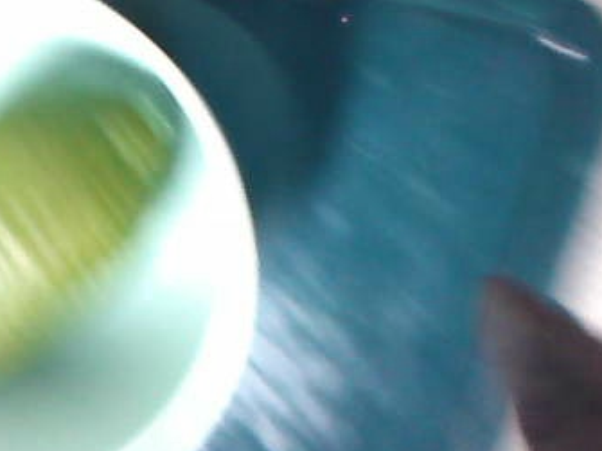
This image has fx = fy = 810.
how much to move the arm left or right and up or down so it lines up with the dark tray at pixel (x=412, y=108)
Right 4.5 cm / up 0.1 cm.
